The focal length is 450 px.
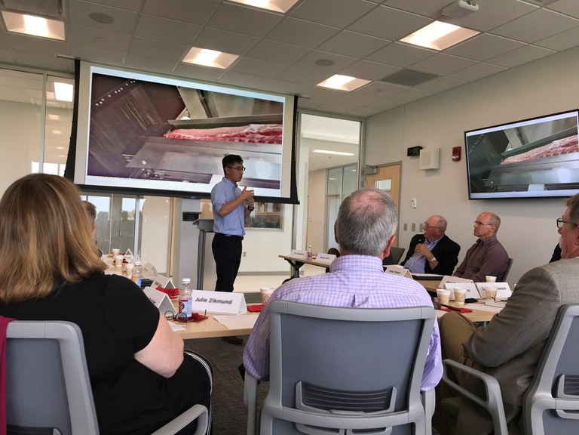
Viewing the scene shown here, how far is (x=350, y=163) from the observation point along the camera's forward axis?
369 inches

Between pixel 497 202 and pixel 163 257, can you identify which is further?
pixel 163 257

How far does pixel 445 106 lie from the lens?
6.39 metres

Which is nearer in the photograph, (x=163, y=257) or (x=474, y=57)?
(x=474, y=57)

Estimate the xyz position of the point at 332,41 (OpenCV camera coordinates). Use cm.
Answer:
(47, -191, 486)

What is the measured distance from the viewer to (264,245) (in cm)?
750

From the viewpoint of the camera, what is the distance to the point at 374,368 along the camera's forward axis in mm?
1142

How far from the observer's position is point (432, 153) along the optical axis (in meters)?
6.46

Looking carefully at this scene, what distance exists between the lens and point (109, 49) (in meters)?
5.34

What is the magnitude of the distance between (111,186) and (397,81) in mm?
4151

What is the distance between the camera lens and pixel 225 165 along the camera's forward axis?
13.4 ft

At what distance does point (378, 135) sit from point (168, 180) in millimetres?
3685

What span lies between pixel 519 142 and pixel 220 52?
3.69 meters

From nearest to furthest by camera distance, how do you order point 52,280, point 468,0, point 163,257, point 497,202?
point 52,280
point 468,0
point 497,202
point 163,257

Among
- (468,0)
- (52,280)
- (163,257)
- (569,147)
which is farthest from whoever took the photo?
(163,257)

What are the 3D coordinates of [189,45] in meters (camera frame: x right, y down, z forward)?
(-1.16, -1.99, 5.17)

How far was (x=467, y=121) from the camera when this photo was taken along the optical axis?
19.7 feet

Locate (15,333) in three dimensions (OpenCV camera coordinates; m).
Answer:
(-0.55, 0.23, 0.89)

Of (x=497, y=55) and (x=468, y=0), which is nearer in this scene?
(x=468, y=0)

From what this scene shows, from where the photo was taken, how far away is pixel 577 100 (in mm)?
4672

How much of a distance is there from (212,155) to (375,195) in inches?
214

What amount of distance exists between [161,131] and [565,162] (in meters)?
5.04

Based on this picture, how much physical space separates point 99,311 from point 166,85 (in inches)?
230
